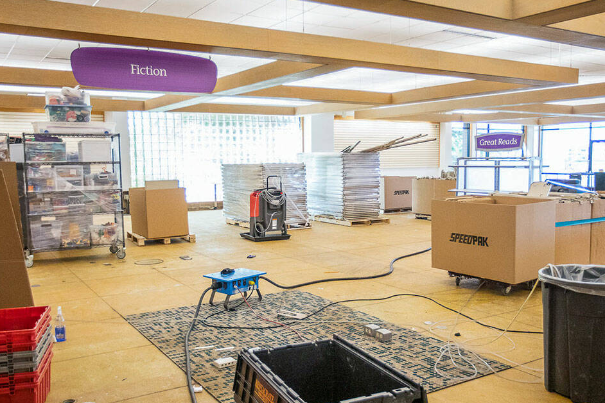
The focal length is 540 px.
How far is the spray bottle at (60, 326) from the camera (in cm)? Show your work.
Edges: (58, 305), (60, 342)
True size ~ 29.5 cm
Apparent size = sqrt((60 - 58)**2 + (342 - 305)**2) = 37 px
Depth = focal length * true size / apparent size = 540 * 29.5 / 37 = 430.5 cm
